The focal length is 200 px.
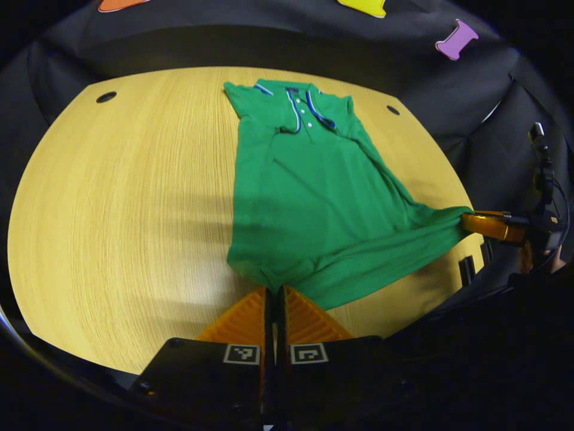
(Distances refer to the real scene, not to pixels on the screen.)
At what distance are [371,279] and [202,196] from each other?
0.742 ft

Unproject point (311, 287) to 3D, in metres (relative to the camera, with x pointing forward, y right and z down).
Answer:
(0.173, 0.025, 0.079)

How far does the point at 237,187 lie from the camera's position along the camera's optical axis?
225mm

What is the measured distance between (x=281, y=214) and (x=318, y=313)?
13.3cm

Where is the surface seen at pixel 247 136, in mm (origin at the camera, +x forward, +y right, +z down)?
(258, -57, -134)

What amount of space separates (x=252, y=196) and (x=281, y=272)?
100 mm

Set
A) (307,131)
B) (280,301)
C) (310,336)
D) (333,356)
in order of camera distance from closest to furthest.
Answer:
(333,356) < (310,336) < (280,301) < (307,131)

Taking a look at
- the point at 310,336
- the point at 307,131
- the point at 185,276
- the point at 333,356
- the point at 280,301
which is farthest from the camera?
the point at 307,131

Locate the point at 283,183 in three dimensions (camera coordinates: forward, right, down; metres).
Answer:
(0.234, -0.005, -0.045)

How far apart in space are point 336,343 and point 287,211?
0.543 ft

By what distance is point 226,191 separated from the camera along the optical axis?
0.223 metres

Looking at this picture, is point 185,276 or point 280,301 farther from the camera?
point 185,276

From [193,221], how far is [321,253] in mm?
150

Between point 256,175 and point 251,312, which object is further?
point 256,175

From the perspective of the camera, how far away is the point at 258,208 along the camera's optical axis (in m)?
0.206

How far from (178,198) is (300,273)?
0.173 m

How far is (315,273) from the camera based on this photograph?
0.180 m

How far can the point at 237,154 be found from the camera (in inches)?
9.57

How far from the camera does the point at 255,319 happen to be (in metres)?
0.089

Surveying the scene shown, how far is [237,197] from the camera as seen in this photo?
0.218 meters

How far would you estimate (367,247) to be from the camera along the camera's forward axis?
0.671 feet

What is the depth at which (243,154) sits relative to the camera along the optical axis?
0.244m
